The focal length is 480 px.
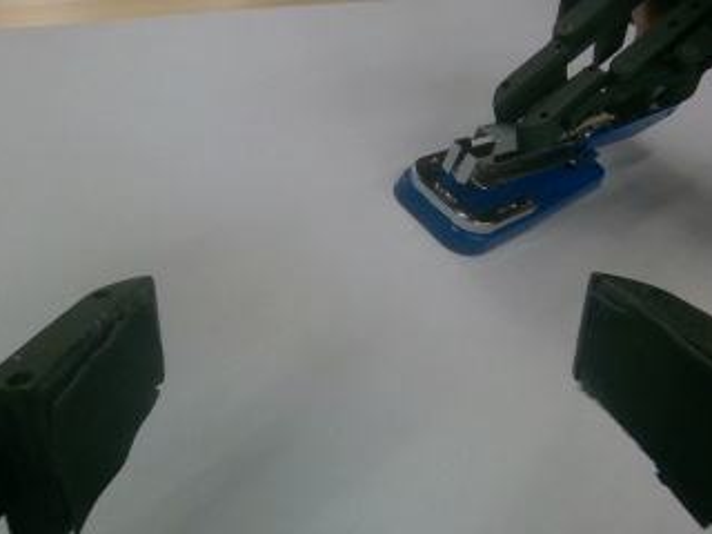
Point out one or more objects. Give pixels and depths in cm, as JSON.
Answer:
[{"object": "stapler", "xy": [472, 216], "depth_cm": 22.6}]

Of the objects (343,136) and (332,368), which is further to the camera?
(343,136)

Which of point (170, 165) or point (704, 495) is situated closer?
point (704, 495)

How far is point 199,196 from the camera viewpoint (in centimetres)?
21.5

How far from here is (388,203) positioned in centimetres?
24.4

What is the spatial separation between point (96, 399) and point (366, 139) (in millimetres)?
233

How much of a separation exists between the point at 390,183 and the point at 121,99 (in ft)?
0.49

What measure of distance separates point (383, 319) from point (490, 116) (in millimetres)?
197

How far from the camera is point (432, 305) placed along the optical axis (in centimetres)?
20.7

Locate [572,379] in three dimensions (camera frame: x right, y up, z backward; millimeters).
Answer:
(86, -45, -199)

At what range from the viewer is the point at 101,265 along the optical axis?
177 mm

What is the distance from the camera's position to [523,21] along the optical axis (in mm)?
473

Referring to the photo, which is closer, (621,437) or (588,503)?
(588,503)

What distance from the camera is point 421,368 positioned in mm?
184

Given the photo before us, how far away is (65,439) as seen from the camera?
61 millimetres

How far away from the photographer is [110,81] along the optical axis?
256mm

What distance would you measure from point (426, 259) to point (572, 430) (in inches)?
3.53

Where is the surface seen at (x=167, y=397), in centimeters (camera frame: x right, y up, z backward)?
(-6.1, -4.2, -15.2)
